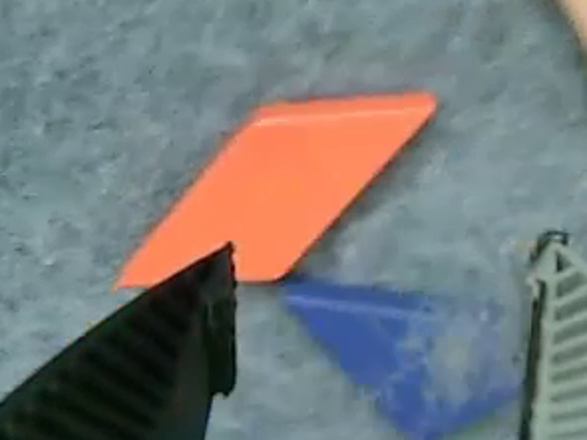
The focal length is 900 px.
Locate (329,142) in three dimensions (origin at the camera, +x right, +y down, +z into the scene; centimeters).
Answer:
(0.7, -1.5, 17.3)

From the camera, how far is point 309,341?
0.656 ft

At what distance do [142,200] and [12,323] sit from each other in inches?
1.73

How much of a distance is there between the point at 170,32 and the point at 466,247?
0.246 feet

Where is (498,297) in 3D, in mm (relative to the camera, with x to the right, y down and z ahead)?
(43, 16, 191)

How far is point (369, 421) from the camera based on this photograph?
0.683 ft

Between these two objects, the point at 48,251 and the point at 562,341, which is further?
the point at 48,251

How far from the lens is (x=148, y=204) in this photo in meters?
0.19

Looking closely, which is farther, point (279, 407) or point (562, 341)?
point (279, 407)

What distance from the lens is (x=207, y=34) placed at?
0.569 ft

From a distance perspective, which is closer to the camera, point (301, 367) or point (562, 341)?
point (562, 341)

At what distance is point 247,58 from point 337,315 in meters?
0.06

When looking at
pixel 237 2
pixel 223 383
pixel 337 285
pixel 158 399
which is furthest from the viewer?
pixel 337 285

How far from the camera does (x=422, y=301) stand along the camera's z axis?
0.621ft

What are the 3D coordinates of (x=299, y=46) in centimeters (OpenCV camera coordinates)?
(0.1, -3.4, 17.3)

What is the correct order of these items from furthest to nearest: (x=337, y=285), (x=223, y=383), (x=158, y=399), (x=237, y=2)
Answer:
(x=337, y=285), (x=237, y=2), (x=223, y=383), (x=158, y=399)

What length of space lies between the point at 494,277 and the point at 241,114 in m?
0.06

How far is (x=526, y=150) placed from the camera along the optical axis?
0.18 metres

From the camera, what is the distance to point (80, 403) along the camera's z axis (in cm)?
9.9

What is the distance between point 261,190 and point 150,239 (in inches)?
1.08

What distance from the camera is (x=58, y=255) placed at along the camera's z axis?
19.6 cm

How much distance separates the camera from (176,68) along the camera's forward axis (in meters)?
0.18

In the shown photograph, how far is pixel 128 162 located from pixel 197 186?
0.02 meters
